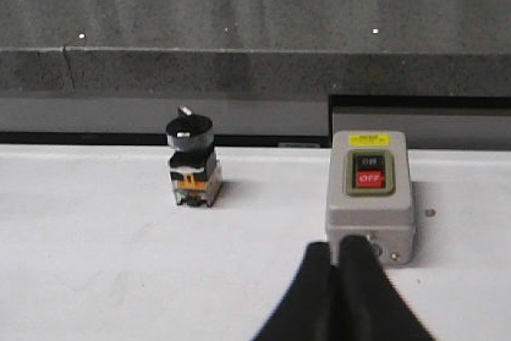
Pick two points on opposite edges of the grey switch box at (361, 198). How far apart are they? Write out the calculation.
True size ≈ 5.5 cm
Edges: (328, 198), (412, 198)
Size in the image = 412 − 328 = 84 px
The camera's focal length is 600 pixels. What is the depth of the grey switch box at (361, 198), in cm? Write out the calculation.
Depth = focal length × true size / size in the image = 600 × 5.5 / 84 = 39.3 cm
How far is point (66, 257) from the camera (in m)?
0.420
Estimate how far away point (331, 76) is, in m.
0.498
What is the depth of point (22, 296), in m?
0.389
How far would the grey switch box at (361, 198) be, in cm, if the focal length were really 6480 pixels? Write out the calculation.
Depth = focal length × true size / size in the image = 6480 × 5.5 / 84 = 424.3 cm
